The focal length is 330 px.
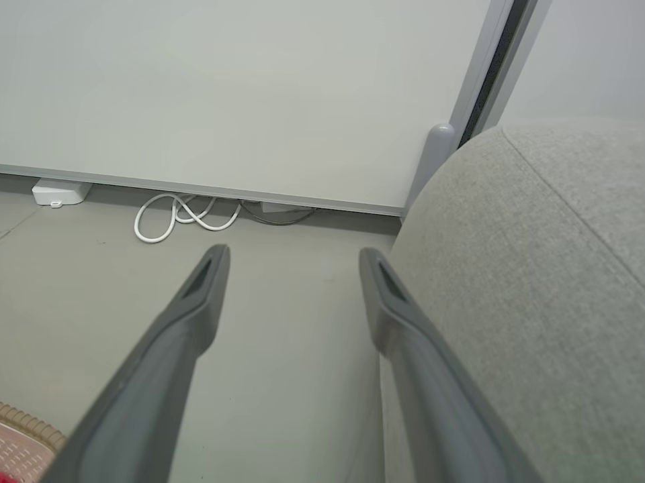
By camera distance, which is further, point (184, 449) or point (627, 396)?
point (184, 449)

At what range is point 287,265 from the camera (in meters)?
0.590

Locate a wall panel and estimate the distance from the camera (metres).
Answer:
[205,88], 0.499 metres

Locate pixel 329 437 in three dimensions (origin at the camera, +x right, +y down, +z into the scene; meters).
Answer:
(0.007, 0.230, 0.385)

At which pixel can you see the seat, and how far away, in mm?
[576,268], 143 mm

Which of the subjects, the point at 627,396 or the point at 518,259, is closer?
the point at 627,396

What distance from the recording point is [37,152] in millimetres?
569

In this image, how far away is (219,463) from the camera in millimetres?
346

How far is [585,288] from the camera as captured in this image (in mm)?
135

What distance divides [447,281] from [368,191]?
41.6cm

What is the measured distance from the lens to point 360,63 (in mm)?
478

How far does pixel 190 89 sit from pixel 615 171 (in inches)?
20.72

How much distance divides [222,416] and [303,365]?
12.2cm

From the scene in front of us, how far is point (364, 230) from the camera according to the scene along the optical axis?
2.287 feet

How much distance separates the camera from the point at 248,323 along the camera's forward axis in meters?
0.487

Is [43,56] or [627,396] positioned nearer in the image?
[627,396]

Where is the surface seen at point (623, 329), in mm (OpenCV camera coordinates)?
(104, 31, 117)

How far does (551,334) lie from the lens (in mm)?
136

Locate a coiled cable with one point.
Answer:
[179, 214]

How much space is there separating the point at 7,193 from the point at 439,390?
0.920m
